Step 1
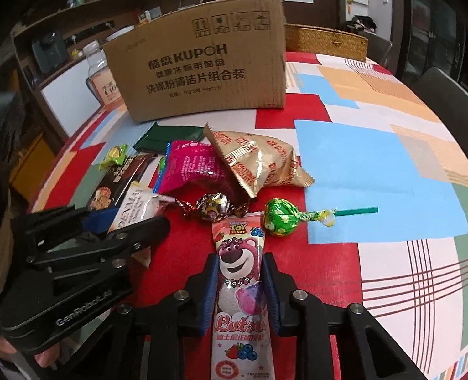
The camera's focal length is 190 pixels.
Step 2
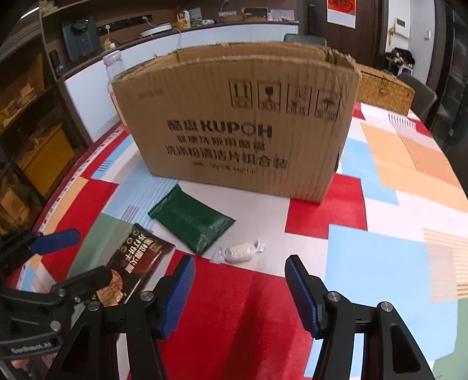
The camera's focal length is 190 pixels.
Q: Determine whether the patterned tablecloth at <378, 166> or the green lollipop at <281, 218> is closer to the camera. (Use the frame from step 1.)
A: Pretty sure it's the green lollipop.
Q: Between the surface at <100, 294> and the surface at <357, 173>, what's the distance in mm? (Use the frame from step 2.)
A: Roughly 353 mm.
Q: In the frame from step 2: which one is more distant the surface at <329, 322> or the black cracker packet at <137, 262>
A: That's the black cracker packet at <137, 262>.
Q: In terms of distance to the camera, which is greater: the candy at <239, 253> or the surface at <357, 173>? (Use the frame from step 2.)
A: My answer is the surface at <357, 173>.
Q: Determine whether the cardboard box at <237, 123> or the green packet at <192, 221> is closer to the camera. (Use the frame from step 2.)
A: Going with the cardboard box.
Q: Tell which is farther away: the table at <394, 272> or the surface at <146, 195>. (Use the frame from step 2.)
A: Looks like the surface at <146, 195>.
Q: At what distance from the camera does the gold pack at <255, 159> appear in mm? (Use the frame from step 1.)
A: 129 mm or so.
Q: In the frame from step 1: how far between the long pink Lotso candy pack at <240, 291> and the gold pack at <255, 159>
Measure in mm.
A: Roughly 84 mm in a straight line.
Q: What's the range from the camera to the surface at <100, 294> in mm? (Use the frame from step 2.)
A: Roughly 142 mm.
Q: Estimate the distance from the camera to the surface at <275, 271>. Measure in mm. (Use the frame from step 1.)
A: Approximately 93 mm.
